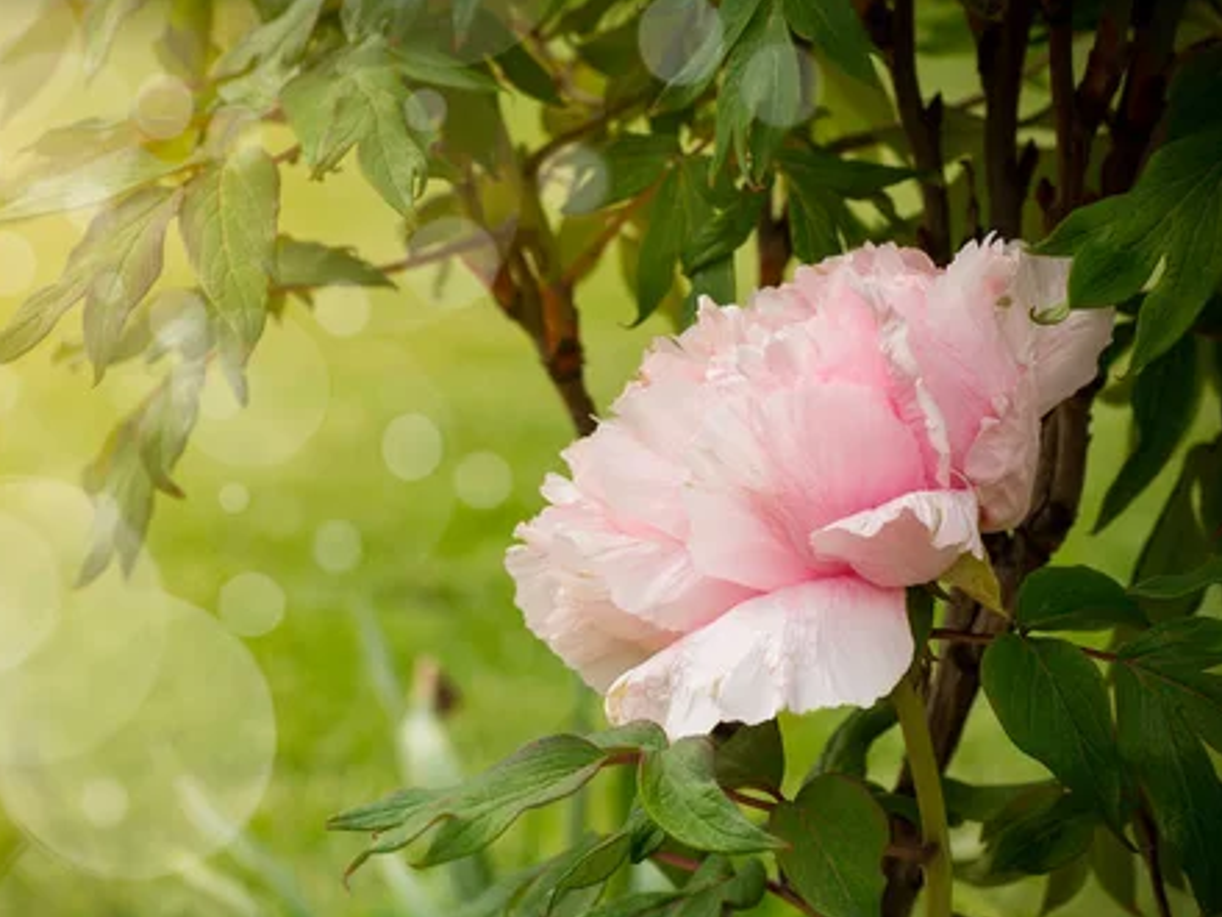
sensor-to-flower stem at x=928, y=835 distance: 81 cm
Distance (the peony petal at x=773, y=659, the flower stem at x=928, y=835): 11 cm
est. distance the pink peony flower at x=801, y=482 to the green leaf at x=476, y=801: 12 cm
the peony petal at x=773, y=659 tip-to-tip length: 8 cm
longest side of the pink peony flower: 16 cm
